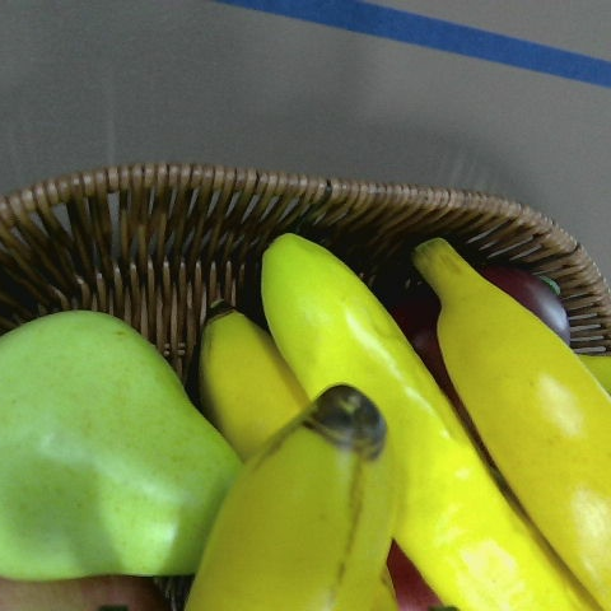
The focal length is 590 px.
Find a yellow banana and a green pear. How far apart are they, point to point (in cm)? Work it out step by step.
Yellow banana: pixel (556, 435), depth ≈ 14.4 cm
Green pear: pixel (69, 461), depth ≈ 14.3 cm
Offset in the image plane ≈ 11.9 cm
Depth offset = 14.4 − 14.3 = 0.1 cm
Total distance = √(offset in the image plane² + depth offset²) = √(11.9² + 0.1²) = 11.9 cm
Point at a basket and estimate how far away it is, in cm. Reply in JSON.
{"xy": [145, 242], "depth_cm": 18.8}
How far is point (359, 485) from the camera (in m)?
0.113
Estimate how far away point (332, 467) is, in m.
0.113
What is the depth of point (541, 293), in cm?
20.3
